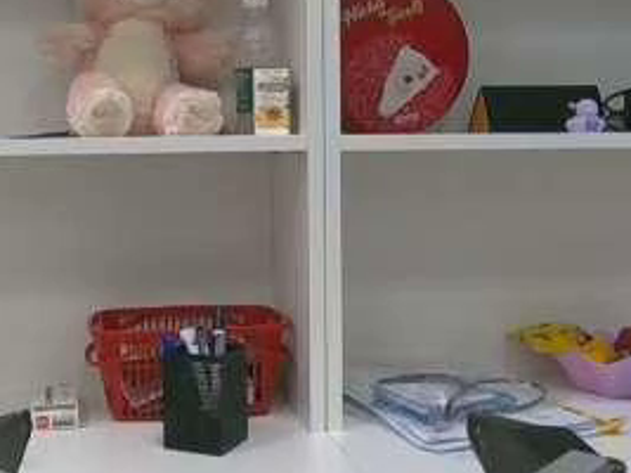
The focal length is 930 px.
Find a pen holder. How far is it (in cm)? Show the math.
Location: (204, 389)
Opposite edges: (205, 355), (205, 452)
Apparent span = 452 - 355 = 97 px
Actual span ≈ 10.4 cm
Distance from the camera = focal length · actual span / apparent span = 930 · 10.4 / 97 = 99.7 cm
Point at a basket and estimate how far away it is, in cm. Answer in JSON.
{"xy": [140, 374], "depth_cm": 109.6}
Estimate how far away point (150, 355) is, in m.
1.088
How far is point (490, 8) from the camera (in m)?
1.285
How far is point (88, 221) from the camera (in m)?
1.242
